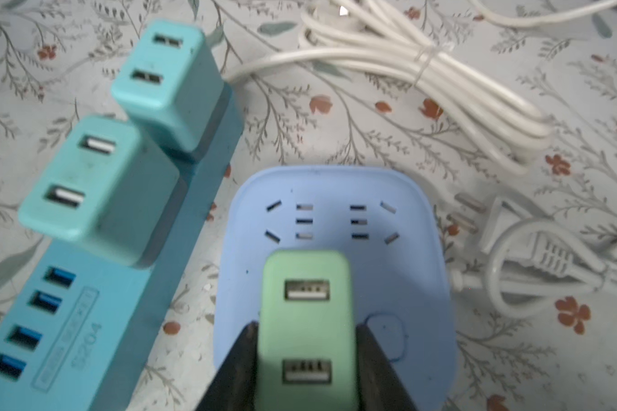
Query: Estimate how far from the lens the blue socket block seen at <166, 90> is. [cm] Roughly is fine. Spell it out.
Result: Eleven centimetres.
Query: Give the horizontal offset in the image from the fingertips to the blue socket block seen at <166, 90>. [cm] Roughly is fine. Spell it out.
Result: Five centimetres left.
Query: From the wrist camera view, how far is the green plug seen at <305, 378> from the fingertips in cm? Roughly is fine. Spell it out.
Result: Two centimetres.
